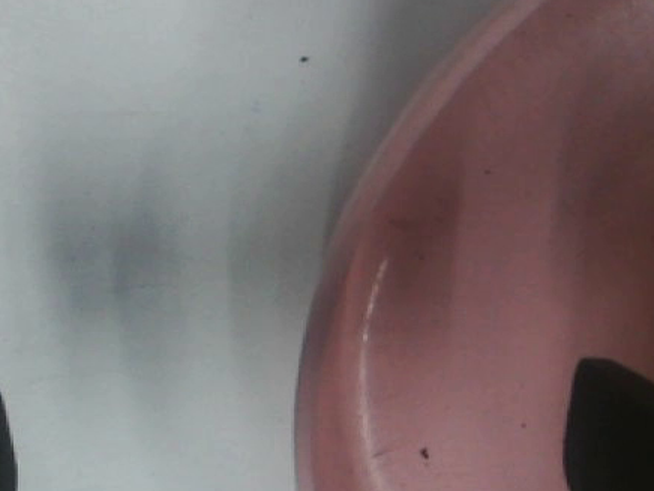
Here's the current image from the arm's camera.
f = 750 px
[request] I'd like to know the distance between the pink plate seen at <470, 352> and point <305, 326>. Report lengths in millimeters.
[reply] 36 mm
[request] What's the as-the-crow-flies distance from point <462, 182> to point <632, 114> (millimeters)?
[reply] 35 mm
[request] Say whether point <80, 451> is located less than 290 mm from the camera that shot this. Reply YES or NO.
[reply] YES
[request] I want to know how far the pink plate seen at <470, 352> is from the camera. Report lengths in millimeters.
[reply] 162 mm
